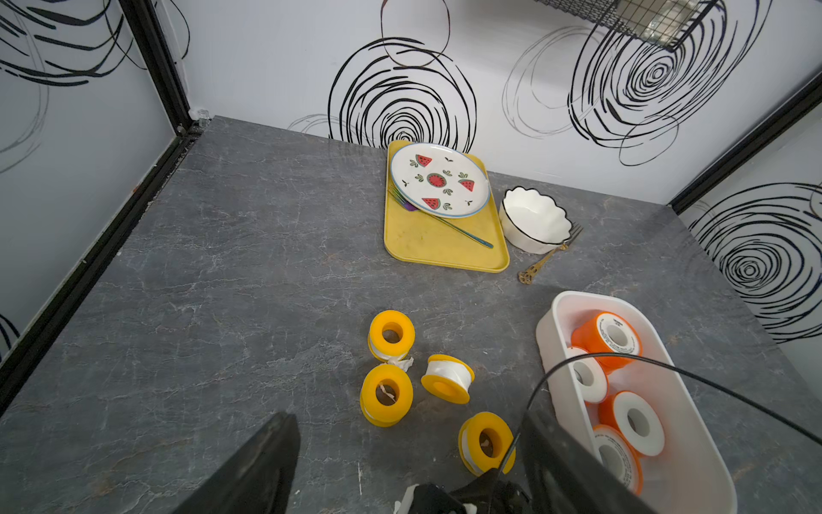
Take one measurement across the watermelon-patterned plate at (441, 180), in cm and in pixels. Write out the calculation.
Actual span ≈ 20.5 cm
Opposite edges: (391, 161), (488, 199)
Apparent span = √((488 - 391)² + (199 - 161)²) = 104 px
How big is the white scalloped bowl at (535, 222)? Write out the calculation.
Actual span ≈ 13.5 cm
Opposite edges: (500, 205), (567, 238)
Apparent span = √((567 - 500)² + (238 - 205)²) = 75 px
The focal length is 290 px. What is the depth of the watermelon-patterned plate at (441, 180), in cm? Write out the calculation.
Distance = focal length · actual span / apparent span = 290 · 20.5 / 104 = 57.2 cm
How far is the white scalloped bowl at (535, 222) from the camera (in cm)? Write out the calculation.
Distance = focal length · actual span / apparent span = 290 · 13.5 / 75 = 52.2 cm
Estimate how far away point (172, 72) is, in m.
0.506
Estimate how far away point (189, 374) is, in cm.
31.1
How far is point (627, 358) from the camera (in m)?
0.387
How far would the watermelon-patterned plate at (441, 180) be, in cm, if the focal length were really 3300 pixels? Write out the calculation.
Distance = focal length · actual span / apparent span = 3300 · 20.5 / 104 = 650.5 cm
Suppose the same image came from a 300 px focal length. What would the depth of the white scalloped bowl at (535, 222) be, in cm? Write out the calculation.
Distance = focal length · actual span / apparent span = 300 · 13.5 / 75 = 54.0 cm
